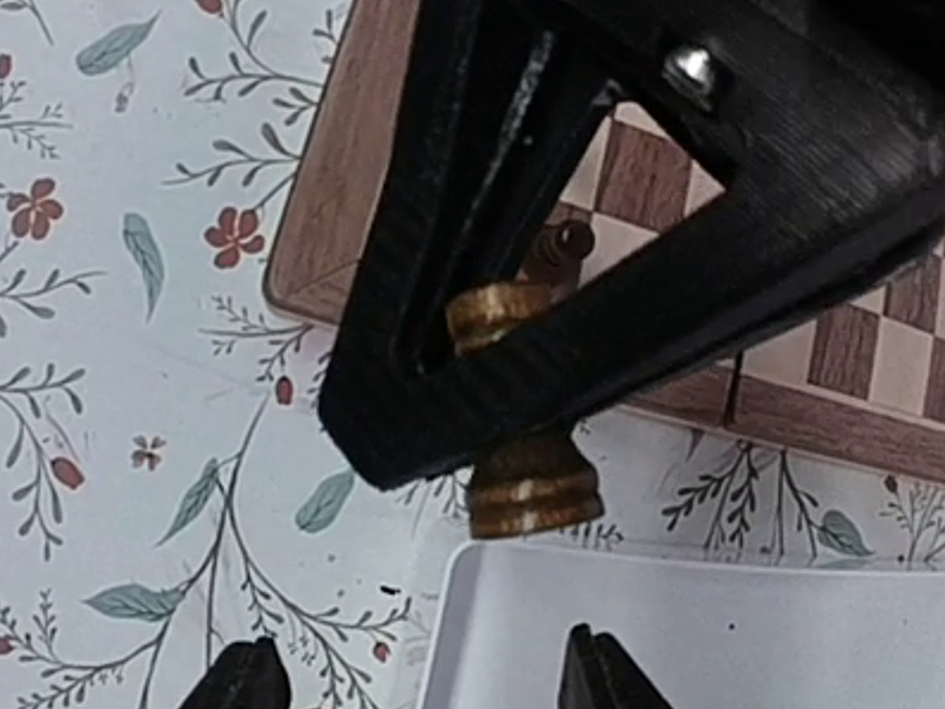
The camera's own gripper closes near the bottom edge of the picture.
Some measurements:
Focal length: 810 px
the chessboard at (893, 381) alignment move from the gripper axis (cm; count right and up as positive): [17.0, -5.8]
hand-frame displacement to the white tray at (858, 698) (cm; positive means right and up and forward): [17.7, -17.8, 9.4]
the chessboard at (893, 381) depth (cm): 24.9
